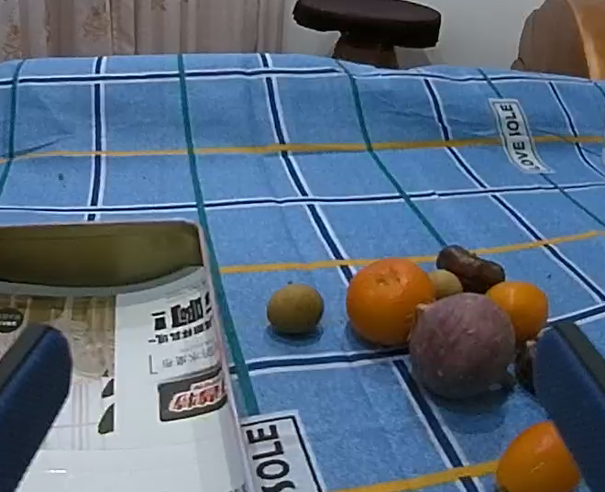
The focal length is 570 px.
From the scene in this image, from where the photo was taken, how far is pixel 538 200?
0.437 m

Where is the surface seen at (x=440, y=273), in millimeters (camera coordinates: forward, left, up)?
(309, -77, -16)

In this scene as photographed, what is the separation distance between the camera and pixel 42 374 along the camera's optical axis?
98 millimetres

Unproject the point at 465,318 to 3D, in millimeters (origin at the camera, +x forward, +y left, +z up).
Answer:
(244, -73, -34)

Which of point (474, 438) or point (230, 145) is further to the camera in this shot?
point (230, 145)

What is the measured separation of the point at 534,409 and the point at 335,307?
124 mm

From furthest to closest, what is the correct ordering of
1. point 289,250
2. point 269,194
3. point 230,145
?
1. point 230,145
2. point 269,194
3. point 289,250

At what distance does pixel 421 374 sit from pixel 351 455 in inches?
2.02

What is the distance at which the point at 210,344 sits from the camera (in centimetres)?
27.3

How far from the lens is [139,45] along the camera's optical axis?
1637 mm

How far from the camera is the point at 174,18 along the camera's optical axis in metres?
1.741

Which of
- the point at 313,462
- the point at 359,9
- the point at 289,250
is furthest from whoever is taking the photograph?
the point at 359,9

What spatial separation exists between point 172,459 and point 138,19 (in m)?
1.646

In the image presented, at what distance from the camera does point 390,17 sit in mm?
2007

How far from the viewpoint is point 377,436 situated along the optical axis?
0.241 metres

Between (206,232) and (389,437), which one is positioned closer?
(389,437)

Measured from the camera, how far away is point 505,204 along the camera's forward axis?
0.429 meters

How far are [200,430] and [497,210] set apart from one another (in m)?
0.290

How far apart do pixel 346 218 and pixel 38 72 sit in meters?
0.310

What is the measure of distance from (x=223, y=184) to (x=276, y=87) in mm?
121

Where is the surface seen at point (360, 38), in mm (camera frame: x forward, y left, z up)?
(2093, -232, 812)

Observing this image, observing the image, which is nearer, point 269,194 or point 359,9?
point 269,194

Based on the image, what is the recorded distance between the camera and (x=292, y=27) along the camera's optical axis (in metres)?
2.513
